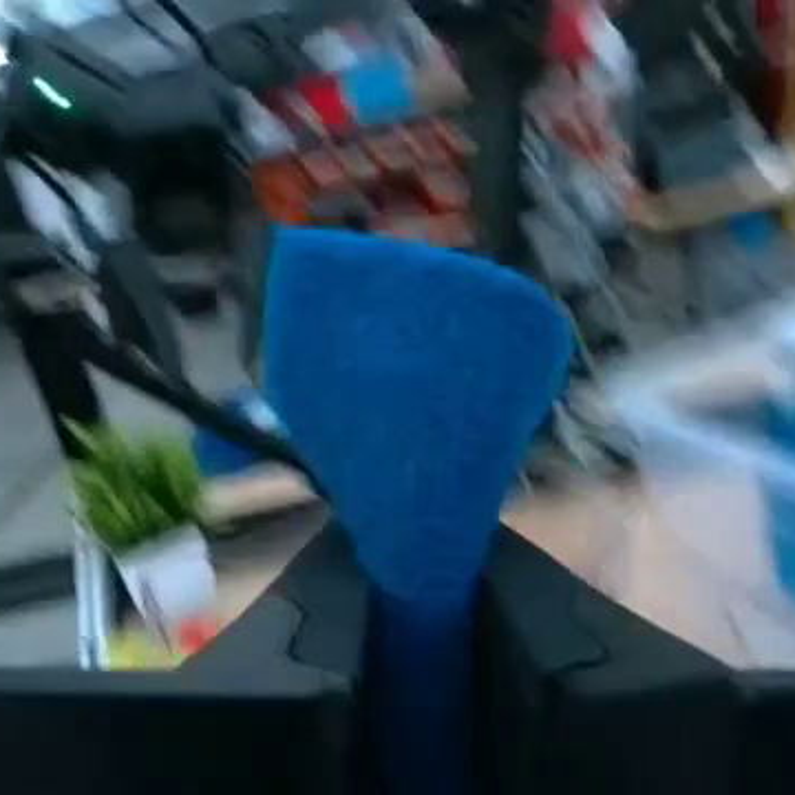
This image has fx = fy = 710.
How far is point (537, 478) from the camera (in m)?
0.593
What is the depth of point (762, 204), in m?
1.931
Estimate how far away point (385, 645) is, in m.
0.078
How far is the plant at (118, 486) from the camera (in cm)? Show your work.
True size ≈ 9.1 cm
Edges: (74, 488), (200, 483)
Apparent size = √((200 − 74)² + (488 − 483)²) = 126 px
Depth = focal length × true size / apparent size = 710 × 9.1 / 126 = 51.3 cm
